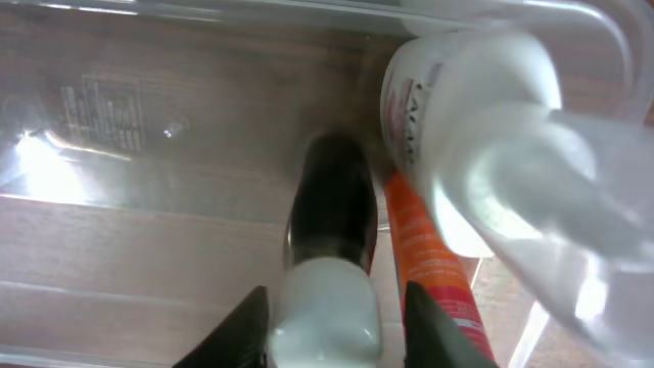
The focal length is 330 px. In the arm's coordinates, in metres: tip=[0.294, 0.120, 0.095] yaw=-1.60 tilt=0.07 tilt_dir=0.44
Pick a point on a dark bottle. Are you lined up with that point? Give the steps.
Dark bottle: pixel (329, 209)
Going straight down, the gripper lands at: (323, 304)
Offset right in the picture ≈ 0.001 m
Offset up in the picture ≈ 0.016 m
Picture right, in the arm's axes = (cos(yaw), sin(yaw)) = (cos(-1.60), sin(-1.60)) = (-0.029, -1.000)
Picture up, in the arm's axes = (-sin(yaw), cos(yaw)) = (1.000, -0.029)
Move = offset right × picture right + offset up × picture up = 0.001 × (-0.029, -1.000) + 0.016 × (1.000, -0.029) = (0.016, -0.001) m
New position = tip + move = (0.294, 0.120) + (0.016, -0.001) = (0.310, 0.119) m
Length of the move = √(0.016² + (-0.001)²) = 0.016 m
Lined up (within 0.02 m)? 0.016 < 0.02, so yes
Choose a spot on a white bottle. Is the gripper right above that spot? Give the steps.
White bottle: pixel (461, 122)
Going straight down, the gripper lands at: (323, 304)
Offset right in the picture ≈ 0.031 m
Offset up in the picture ≈ 0.052 m
Picture right, in the arm's axes = (cos(yaw), sin(yaw)) = (cos(-1.60), sin(-1.60)) = (-0.029, -1.000)
Picture up, in the arm's axes = (-sin(yaw), cos(yaw)) = (1.000, -0.029)
Move = offset right × picture right + offset up × picture up = 0.031 × (-0.029, -1.000) + 0.052 × (1.000, -0.029) = (0.051, -0.033) m
New position = tip + move = (0.294, 0.120) + (0.051, -0.033) = (0.345, 0.087) m
Length of the move = √(0.051² + (-0.033)²) = 0.061 m
Lined up (within 0.02 m)? 0.061 ≥ 0.02, so no
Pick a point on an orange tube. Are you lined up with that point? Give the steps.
Orange tube: pixel (429, 255)
Going straight down, the gripper lands at: (323, 304)
Offset right in the picture ≈ 0.040 m
Offset up in the picture ≈ -0.007 m (measured parallel to the ground, though from here the point appears above the landing spot)
Picture right, in the arm's axes = (cos(yaw), sin(yaw)) = (cos(-1.60), sin(-1.60)) = (-0.029, -1.000)
Picture up, in the arm's axes = (-sin(yaw), cos(yaw)) = (1.000, -0.029)
Move = offset right × picture right + offset up × picture up = 0.040 × (-0.029, -1.000) + (-0.007) × (1.000, -0.029) = (-0.008, -0.040) m
New position = tip + move = (0.294, 0.120) + (-0.008, -0.040) = (0.286, 0.080) m
Length of the move = √((-0.008)² + (-0.040)²) = 0.041 m
Lined up (within 0.02 m)? 0.041 ≥ 0.02, so no
